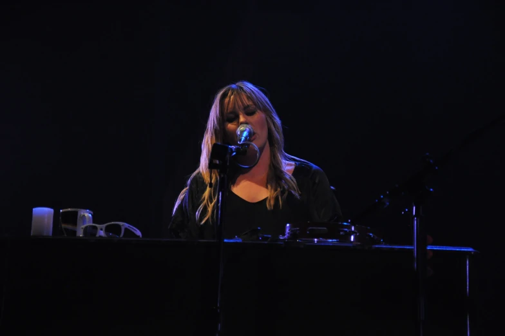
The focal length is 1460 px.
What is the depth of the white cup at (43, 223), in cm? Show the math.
Endpoints: (42, 207), (42, 236)
Real size ≈ 9.4 cm
Size in pixels = 236 - 207 = 29 px
Depth = focal length · real size / size in pixels = 1460 · 9.4 / 29 = 473.2 cm
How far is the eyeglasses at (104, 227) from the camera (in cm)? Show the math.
Endpoints: (80, 231), (140, 231)
Real size ≈ 21.0 cm
Size in pixels = 140 - 80 = 60 px
Depth = focal length · real size / size in pixels = 1460 · 21.0 / 60 = 511.0 cm
